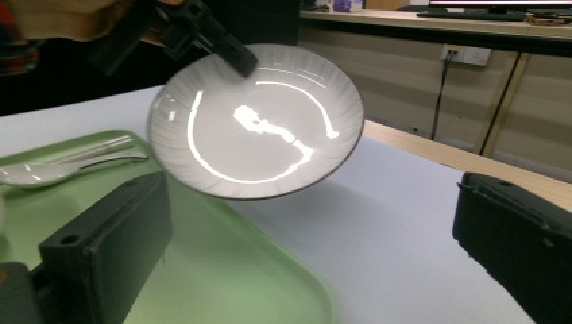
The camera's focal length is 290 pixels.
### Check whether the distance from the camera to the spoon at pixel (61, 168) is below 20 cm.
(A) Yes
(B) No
B

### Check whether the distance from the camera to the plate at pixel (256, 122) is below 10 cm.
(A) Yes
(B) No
B

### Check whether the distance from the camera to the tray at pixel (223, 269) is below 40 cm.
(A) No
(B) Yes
B

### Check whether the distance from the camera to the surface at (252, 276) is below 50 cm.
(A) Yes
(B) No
A

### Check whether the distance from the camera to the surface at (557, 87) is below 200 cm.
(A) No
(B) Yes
B

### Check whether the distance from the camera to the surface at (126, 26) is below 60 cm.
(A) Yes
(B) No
A

